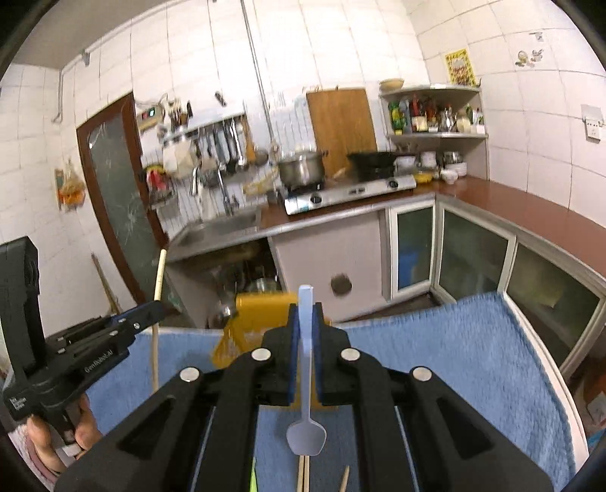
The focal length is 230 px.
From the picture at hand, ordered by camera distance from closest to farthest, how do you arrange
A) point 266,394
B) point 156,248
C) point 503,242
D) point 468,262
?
1. point 266,394
2. point 503,242
3. point 468,262
4. point 156,248

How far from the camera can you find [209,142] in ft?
4.25

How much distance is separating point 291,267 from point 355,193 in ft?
1.58

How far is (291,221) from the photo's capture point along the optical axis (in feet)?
3.46

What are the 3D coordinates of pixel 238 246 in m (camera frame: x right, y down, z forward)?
(-0.321, -0.009, 1.122)

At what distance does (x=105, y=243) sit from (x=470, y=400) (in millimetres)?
2272

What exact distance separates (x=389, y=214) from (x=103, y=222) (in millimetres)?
2078

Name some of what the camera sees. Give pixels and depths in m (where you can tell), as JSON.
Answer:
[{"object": "yellow holder", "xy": [261, 310], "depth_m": 0.298}, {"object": "translucent spoon", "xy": [306, 435]}]

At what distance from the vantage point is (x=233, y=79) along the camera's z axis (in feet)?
3.85

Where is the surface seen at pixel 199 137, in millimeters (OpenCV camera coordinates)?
(-666, -707, 1261)

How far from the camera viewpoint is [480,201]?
85.5 cm

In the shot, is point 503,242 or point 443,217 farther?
point 443,217

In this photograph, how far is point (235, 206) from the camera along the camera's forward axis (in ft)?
4.60

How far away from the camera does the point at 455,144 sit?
52.02 inches

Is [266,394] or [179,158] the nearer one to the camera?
[266,394]

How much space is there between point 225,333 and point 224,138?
1.33 meters

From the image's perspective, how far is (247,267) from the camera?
147.8cm

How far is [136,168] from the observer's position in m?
1.28
